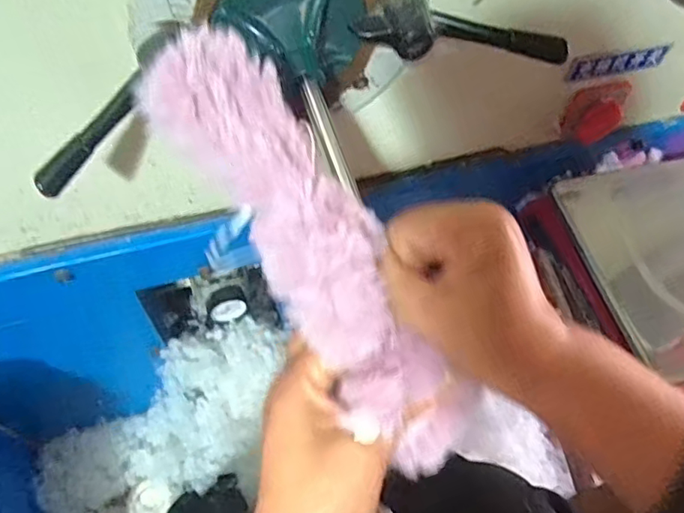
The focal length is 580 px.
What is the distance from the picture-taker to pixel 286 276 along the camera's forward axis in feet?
0.86

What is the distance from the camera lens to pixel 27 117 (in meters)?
0.41

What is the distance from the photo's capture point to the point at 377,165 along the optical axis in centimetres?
55.9

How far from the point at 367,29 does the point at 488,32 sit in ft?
0.27

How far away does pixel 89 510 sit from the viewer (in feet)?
2.73

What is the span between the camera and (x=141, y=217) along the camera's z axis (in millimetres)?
516

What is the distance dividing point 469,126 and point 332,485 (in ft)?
1.31

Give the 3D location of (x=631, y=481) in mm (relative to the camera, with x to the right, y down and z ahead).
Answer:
(136, 106, 271)

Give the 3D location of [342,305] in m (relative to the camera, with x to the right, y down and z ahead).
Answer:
(0.000, 0.021, 0.252)

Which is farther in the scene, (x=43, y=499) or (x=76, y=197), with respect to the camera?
(x=43, y=499)

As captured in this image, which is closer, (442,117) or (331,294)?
(331,294)

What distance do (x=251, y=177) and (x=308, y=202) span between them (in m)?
0.03

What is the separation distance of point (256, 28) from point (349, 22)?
0.217ft

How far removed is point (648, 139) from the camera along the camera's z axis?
63.9 centimetres

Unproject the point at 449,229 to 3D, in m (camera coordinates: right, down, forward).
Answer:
(0.050, -0.012, 0.267)

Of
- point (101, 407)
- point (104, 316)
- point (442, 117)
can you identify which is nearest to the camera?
point (442, 117)

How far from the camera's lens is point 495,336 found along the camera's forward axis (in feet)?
0.88

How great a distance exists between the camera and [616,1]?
18.84 inches

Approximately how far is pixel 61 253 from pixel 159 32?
0.25m

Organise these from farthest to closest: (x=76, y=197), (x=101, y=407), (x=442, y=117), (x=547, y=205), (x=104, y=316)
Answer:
(x=101, y=407) → (x=104, y=316) → (x=547, y=205) → (x=442, y=117) → (x=76, y=197)

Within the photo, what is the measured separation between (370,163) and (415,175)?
49mm

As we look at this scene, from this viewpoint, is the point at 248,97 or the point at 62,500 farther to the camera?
the point at 62,500

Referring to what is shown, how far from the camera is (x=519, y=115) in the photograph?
1.857 feet
